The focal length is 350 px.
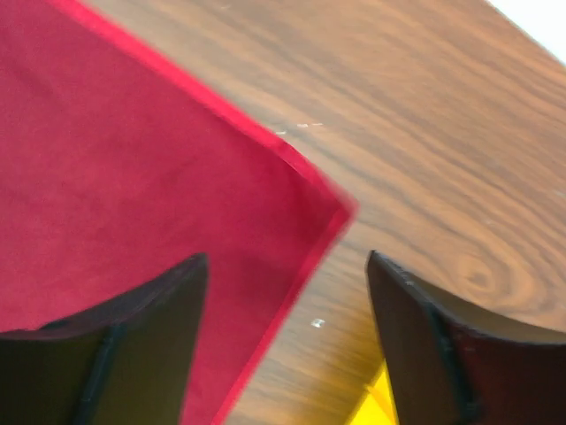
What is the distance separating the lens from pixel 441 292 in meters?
0.097

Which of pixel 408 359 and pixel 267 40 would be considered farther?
pixel 267 40

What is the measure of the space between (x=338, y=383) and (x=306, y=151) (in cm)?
15.0

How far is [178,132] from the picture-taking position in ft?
0.578

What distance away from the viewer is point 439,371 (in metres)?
0.079

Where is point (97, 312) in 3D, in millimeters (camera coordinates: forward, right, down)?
(83, -46, 23)

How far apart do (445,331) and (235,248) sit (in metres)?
0.134

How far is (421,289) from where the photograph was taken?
3.96 inches

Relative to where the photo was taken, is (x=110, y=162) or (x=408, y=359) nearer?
(x=408, y=359)

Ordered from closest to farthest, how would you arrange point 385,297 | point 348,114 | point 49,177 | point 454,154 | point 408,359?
point 408,359 < point 385,297 < point 49,177 < point 348,114 < point 454,154

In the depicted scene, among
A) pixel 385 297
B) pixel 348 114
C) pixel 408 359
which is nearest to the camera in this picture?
pixel 408 359

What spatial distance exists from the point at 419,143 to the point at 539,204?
0.109 metres

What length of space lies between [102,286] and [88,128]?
79 mm

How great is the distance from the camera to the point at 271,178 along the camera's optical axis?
192 millimetres

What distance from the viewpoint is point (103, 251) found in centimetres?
17.7

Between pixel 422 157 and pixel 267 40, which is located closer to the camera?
pixel 267 40

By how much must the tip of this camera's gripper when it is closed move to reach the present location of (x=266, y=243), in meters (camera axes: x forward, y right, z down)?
(0.048, -0.012, -0.004)

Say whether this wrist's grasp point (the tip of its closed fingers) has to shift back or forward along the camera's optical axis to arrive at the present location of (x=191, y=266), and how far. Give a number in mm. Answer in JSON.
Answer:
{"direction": "back", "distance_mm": 23}

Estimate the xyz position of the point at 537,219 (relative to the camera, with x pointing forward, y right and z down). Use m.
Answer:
(0.245, 0.176, 0.001)

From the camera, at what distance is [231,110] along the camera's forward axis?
0.594ft

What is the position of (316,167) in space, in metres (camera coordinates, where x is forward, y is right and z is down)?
(0.198, 0.015, -0.028)

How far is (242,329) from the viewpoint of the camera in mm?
203

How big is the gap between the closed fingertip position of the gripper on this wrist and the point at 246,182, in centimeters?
5.9

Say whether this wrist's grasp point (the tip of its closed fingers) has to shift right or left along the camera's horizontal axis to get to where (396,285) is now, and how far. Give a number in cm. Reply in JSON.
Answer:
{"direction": "right", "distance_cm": 3.5}

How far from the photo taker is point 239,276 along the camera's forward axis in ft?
0.645

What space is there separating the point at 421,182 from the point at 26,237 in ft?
0.715

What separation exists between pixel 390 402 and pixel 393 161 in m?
0.146
